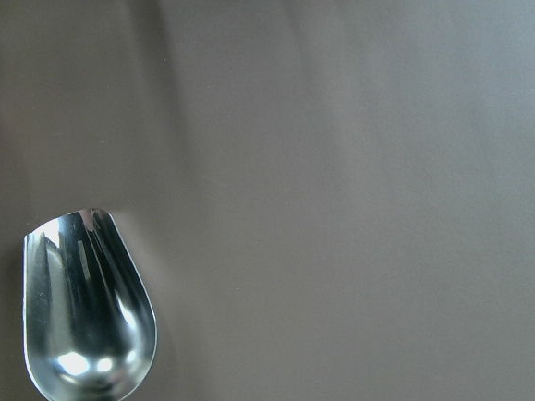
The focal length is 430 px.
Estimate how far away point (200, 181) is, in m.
0.35
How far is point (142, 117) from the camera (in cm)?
34.7
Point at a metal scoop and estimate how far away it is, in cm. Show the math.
Position in the image: (90, 328)
Endpoints: (23, 326), (155, 326)
Size in pixels = 155 - 23 = 132 px
Physical size: about 9.9 cm
Depth = focal length * physical size / size in pixels = 430 * 9.9 / 132 = 32.2 cm
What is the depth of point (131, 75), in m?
0.35
